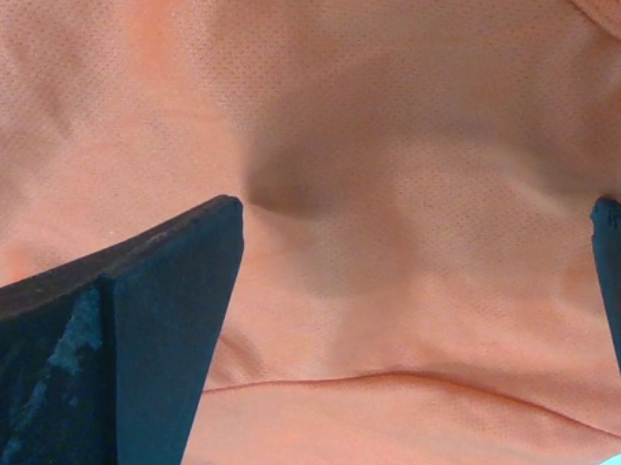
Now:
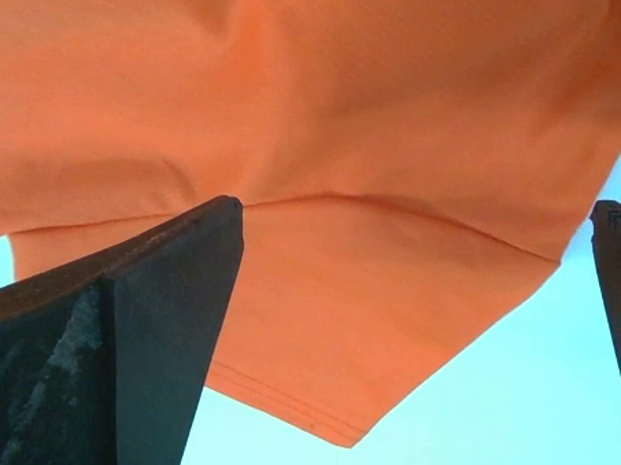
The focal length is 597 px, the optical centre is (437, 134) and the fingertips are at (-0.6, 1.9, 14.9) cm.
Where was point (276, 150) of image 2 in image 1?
[330, 330]
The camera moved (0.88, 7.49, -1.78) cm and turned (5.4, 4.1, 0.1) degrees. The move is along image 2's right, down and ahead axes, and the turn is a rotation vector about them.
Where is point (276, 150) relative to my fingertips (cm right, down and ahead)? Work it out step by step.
In image 1: (330, 330)
Lens distortion: small
Corrected for the turn = (330, 330) rotated by (-5.4, -4.1, -0.1) degrees = (281, 399)
Disparity in y = 399 - 150 = 249 px
Pixels from centre = 399 - 134 = 265 px
Depth = (focal length · move down - pixels from centre · move ahead) / disparity = (597 · 7.49 - 265 · (-1.78)) / 249 = (4471.53 - (-471.7)) / 249 = 4943.23 / 249 = 19.9 cm
Right of the camera = (x - centre x) · depth / focal length = (276 - 437) · 19.9 / 597 = -5.4 cm
Down from the camera = (y - centre y) · depth / focal length = (150 - 134) · 19.9 / 597 = 0.5 cm
Offset = (right, down, depth) - fingertips = (-5.4, 0.5, 19.9) - (-0.6, 1.9, 14.9) = (-4.8, -1.4, 5.0) cm
If I closed now, would that point be between the fingertips? no
